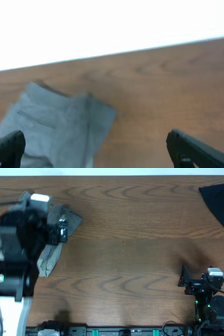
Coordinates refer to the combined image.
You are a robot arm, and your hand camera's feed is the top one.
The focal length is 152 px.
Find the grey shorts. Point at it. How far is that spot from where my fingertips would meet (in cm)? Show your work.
Where the fingertips would meet: at (94, 138), depth ≈ 9.5 cm
Grey shorts: at (58, 130), depth ≈ 36.8 cm
Ahead = object depth − fingertip depth = 36.8 − 9.5 = 27.3 cm
Right of the fingertips ≈ -9.1 cm
Down from the fingertips ≈ 7.9 cm
Total distance = √(ahead² + right² + down²) = √(27.3² + (-9.1)² + 7.9²) = 29.8 cm
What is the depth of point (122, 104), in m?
0.486
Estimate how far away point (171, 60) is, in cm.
57.5
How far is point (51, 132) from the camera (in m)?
0.367
